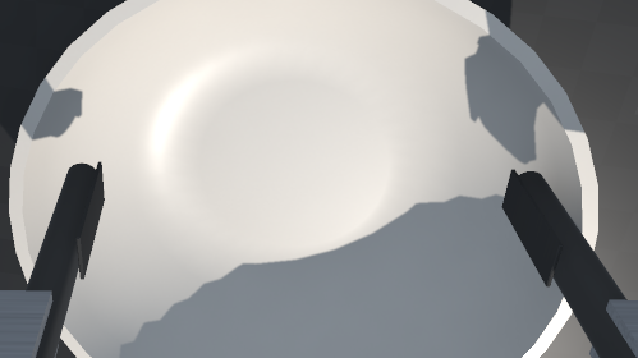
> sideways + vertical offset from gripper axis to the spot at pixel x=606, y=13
right 69 mm / up 28 mm
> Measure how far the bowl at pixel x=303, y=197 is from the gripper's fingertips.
33 mm
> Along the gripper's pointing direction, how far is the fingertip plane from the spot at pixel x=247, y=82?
29 mm
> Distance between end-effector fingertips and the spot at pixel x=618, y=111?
81 mm
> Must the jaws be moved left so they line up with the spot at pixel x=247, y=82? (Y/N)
Y
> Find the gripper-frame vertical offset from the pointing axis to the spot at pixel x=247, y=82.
up 9 mm
